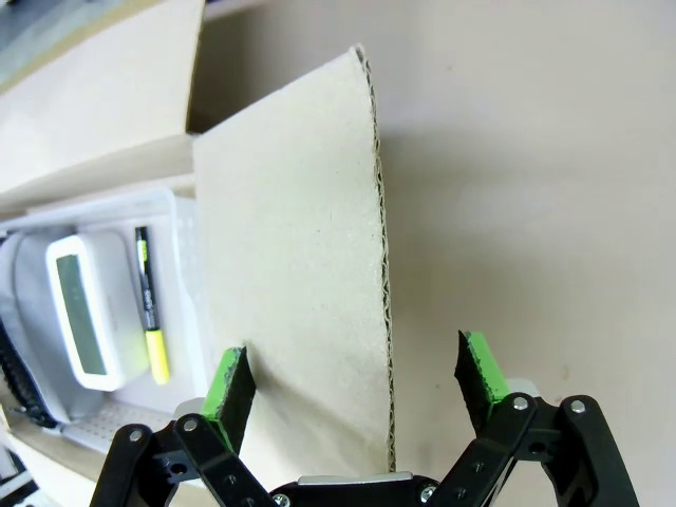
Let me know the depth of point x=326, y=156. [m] 0.114 m
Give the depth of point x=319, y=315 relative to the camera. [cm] 12.2 cm
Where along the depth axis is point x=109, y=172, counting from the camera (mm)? 230 mm
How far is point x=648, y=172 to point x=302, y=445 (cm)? 27.0 cm
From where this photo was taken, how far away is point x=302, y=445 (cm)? 13.6 cm
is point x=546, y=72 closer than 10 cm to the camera No
